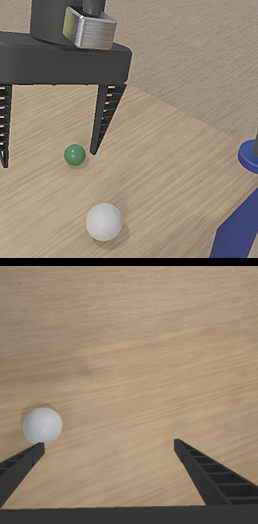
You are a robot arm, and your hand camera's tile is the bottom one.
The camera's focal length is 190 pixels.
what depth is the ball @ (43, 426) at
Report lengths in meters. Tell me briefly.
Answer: Depth: 0.268 meters.
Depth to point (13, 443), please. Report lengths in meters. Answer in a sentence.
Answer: It's about 0.307 meters away.
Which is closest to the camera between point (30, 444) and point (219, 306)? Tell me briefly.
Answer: Point (30, 444).
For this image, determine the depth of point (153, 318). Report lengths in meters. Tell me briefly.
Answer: Approximately 1.087 meters.
